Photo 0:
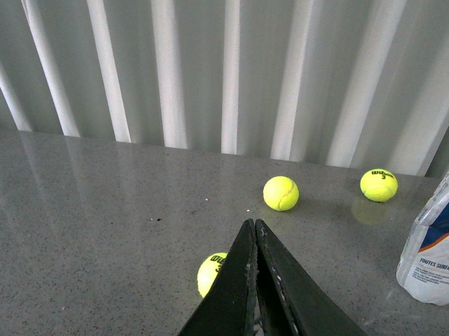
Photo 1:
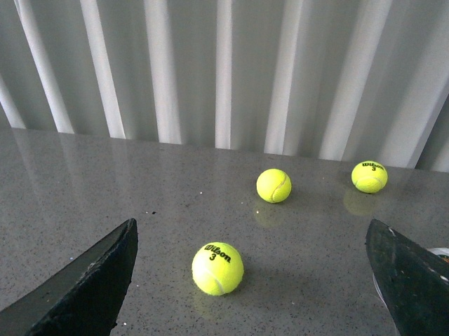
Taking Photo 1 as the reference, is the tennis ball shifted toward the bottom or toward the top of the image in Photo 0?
toward the top
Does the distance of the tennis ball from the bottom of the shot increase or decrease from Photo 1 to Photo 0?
increase
